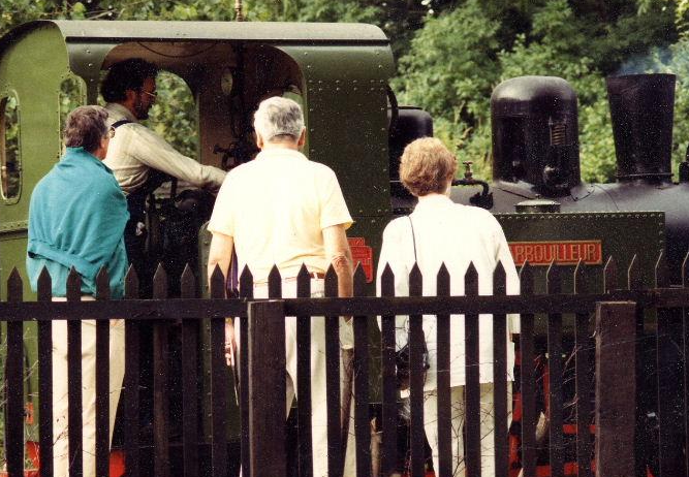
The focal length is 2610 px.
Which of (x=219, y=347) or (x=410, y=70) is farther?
(x=410, y=70)

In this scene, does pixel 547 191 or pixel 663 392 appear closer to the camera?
pixel 663 392

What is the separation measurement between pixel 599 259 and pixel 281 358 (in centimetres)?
487

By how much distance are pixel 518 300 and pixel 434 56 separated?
1201 inches

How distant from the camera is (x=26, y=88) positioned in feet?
42.4

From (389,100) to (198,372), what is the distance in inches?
71.0

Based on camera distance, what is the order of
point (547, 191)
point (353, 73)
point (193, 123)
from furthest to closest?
point (193, 123) → point (547, 191) → point (353, 73)

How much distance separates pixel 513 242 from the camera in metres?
13.4

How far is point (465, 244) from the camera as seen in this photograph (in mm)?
10380

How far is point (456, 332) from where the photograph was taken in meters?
10.3

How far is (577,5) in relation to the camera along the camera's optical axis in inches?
1674

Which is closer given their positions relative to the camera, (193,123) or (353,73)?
(353,73)

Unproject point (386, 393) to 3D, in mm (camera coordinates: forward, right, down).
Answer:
(9497, 154, 566)

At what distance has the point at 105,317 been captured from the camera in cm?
920

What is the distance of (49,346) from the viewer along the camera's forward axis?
9327 millimetres

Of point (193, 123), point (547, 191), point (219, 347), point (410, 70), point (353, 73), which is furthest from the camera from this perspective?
point (410, 70)

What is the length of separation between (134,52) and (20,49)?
734 mm

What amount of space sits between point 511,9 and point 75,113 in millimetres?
31587

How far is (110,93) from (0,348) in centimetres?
260

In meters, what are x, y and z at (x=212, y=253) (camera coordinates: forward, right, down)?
(10.55, -0.53, 0.06)

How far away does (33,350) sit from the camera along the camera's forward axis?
13025 millimetres

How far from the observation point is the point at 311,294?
10407mm

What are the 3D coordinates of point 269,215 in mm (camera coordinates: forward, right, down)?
(10354, -299, -92)
